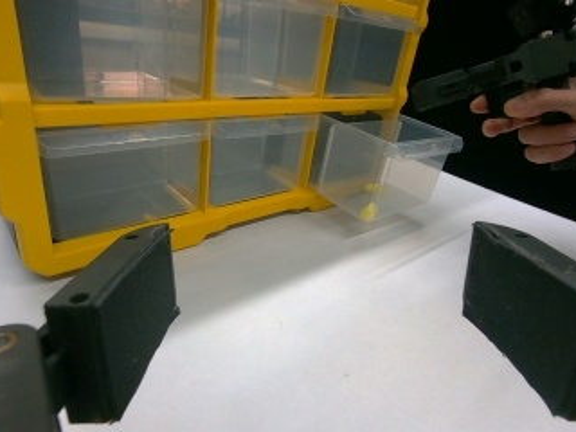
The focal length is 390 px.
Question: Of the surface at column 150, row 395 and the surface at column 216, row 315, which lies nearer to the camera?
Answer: surface at column 150, row 395

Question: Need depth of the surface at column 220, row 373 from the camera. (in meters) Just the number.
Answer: 0.223

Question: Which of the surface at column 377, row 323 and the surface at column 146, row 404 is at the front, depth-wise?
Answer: surface at column 146, row 404

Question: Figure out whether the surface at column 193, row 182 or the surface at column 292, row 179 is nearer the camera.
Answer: surface at column 193, row 182

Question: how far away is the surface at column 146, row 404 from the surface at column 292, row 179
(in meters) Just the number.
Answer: 0.256

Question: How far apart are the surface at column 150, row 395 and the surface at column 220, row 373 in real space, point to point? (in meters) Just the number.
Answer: 0.039

